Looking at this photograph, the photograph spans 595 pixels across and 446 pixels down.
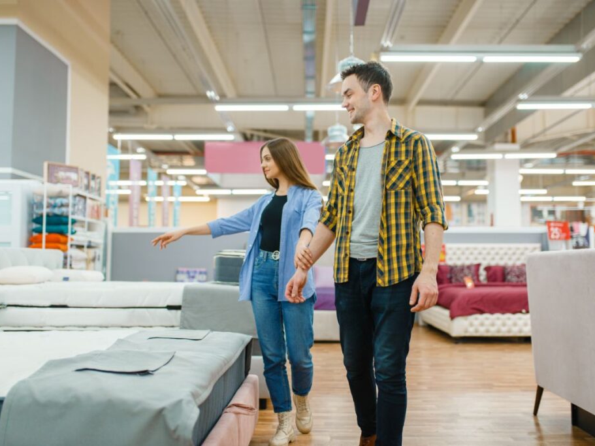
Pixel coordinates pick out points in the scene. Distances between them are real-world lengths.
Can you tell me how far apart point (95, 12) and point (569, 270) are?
7800 millimetres

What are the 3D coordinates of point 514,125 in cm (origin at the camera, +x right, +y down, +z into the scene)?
(502, -225, 1246)

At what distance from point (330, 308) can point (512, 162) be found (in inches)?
384

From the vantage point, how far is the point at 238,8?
851cm

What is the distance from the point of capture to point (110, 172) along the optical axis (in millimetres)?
10109

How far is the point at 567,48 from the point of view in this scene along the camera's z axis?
6.79 metres

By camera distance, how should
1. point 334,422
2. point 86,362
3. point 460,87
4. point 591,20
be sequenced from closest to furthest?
point 86,362 < point 334,422 < point 591,20 < point 460,87

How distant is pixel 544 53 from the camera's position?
6.81 metres

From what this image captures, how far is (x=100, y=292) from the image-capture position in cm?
288

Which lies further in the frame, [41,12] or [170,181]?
[170,181]

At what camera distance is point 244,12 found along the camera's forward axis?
8684mm

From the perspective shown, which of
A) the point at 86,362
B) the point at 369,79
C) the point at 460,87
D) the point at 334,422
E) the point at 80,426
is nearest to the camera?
the point at 80,426

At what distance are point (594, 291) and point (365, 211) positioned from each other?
1.16 m

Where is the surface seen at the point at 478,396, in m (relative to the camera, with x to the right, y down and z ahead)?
(1.13, 1.08, 3.37)

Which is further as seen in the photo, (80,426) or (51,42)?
(51,42)

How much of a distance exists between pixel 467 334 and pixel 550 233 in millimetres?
2789

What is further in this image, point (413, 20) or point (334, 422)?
point (413, 20)

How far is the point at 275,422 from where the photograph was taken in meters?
2.70

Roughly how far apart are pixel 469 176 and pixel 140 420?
18220 mm

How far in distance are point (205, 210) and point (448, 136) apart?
14466 mm

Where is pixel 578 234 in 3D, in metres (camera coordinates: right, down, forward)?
(4.14, 0.16, 7.95)

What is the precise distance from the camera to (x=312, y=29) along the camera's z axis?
7.65 m

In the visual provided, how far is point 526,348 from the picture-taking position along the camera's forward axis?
5.45m
